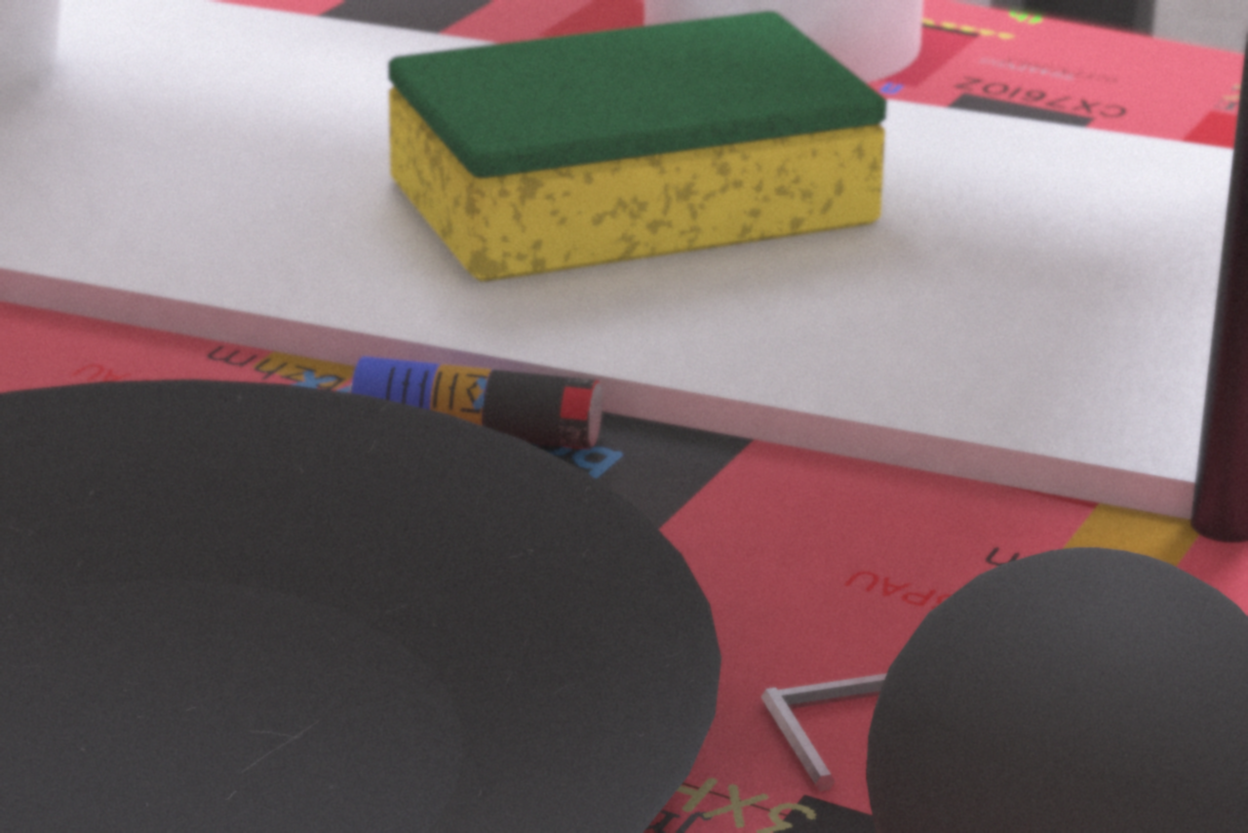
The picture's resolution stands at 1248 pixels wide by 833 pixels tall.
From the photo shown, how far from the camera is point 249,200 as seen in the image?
70.4 centimetres

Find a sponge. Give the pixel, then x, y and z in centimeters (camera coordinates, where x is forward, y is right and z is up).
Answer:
[634, 143], at (66.1, 0.2, 6.0)

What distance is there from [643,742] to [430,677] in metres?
0.06

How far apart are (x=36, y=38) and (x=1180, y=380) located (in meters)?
0.31

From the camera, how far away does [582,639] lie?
0.52 m

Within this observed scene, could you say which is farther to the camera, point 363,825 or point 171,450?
point 171,450

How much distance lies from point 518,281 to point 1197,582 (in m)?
0.25

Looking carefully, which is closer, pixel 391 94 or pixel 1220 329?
pixel 1220 329

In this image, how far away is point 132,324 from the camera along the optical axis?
2.173 feet

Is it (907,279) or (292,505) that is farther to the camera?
(907,279)

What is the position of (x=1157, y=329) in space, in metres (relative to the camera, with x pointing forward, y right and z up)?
(0.648, 0.115, 0.019)

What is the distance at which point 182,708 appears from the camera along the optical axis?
0.52 m

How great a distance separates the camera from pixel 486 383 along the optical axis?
609 millimetres

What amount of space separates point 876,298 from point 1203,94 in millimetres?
178

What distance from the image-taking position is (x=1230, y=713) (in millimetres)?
426

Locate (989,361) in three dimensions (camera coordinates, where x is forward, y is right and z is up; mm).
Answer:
(633, 77, 12)

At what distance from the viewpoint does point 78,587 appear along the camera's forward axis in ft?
1.82

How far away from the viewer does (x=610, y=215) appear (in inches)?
26.26
